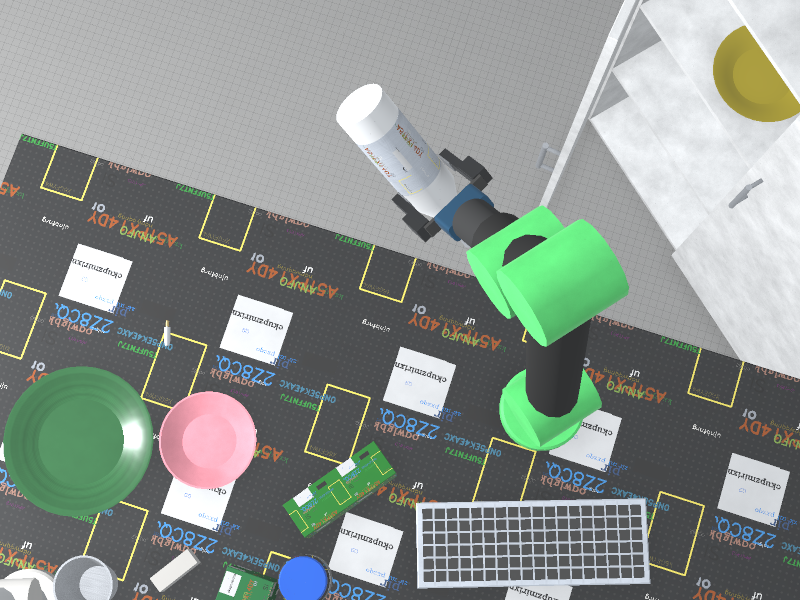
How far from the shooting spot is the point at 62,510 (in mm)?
2013

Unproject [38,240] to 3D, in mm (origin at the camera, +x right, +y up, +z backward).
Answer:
(-588, 97, -2117)

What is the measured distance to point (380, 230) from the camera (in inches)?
116.16

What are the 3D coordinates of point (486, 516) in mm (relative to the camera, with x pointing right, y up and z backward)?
(134, -335, -2016)

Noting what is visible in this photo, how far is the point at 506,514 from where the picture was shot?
2.020m

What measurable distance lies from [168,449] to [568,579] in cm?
65.2

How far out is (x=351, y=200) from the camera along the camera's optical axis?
2964 millimetres

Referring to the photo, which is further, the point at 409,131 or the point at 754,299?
the point at 754,299

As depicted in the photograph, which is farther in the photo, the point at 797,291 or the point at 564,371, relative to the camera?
the point at 797,291

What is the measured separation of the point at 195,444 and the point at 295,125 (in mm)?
1141

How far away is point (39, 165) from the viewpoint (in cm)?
214.1

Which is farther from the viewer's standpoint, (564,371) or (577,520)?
(577,520)

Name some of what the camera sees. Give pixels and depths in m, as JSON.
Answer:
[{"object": "cup", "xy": [84, 580], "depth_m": 2.009}, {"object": "bottle", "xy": [397, 149], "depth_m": 1.787}]

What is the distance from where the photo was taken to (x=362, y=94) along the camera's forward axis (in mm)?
1786

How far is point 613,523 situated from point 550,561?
4.50 inches

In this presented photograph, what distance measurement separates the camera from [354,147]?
2988mm

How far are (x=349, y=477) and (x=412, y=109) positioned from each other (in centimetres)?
128.0

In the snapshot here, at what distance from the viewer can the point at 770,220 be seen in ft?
7.612
